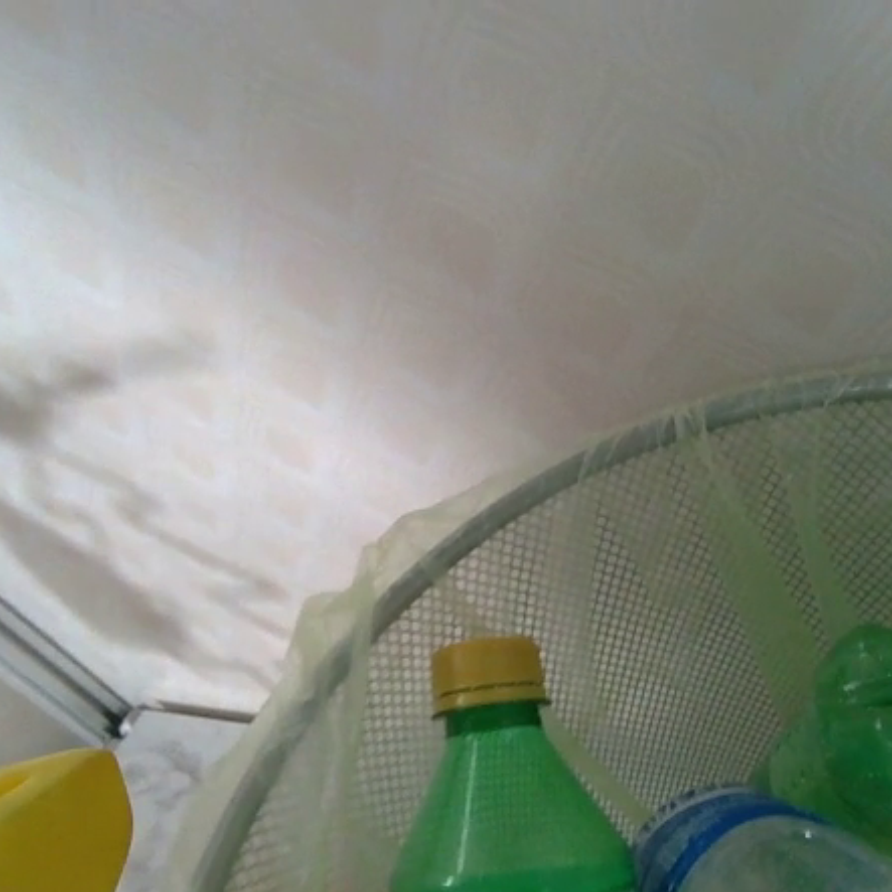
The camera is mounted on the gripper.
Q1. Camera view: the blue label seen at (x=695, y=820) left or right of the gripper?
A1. Confirmed: right.

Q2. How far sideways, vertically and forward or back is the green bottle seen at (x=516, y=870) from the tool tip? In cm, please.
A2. Approximately 0.0 centimetres left, 8.1 centimetres down and 5.6 centimetres forward.

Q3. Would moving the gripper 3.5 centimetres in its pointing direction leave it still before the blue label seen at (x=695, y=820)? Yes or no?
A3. yes

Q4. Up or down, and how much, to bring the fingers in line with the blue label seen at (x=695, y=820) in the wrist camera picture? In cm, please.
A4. That's 8.8 centimetres down, gripper frame.

